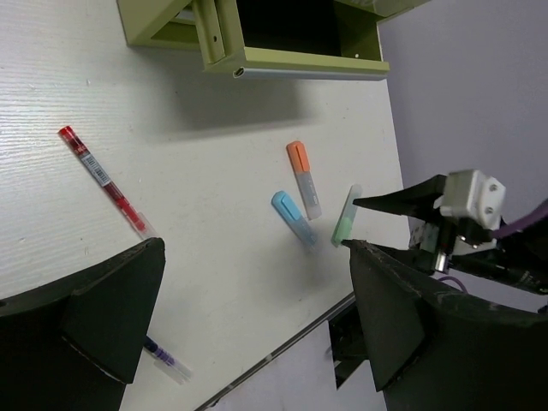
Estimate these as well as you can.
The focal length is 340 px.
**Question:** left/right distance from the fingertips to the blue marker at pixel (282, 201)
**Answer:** Roughly 24 mm to the right.

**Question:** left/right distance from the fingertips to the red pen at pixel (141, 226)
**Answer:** Roughly 119 mm to the left.

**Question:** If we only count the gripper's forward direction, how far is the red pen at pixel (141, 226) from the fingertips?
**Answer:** 112 mm forward.

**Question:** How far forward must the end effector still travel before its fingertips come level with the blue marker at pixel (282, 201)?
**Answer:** 212 mm ahead.

